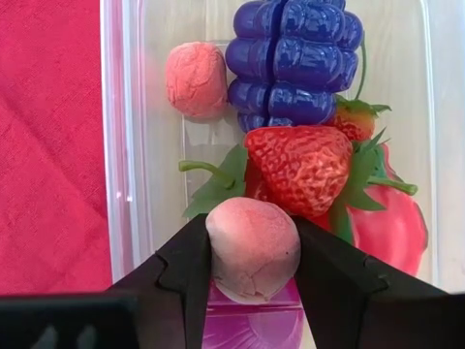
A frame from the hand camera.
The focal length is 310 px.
Width of the red strawberry at pixel (x=299, y=154) please.
3 cm
I want the one farther from the camera, the tupperware at pixel (x=427, y=35) or the red strawberry at pixel (x=299, y=154).
the tupperware
Find the depth of the pink ball at pixel (x=250, y=227).
9 cm
For a 6 cm opening, is the pink ball at pixel (x=250, y=227) narrow enough? True or false?
true
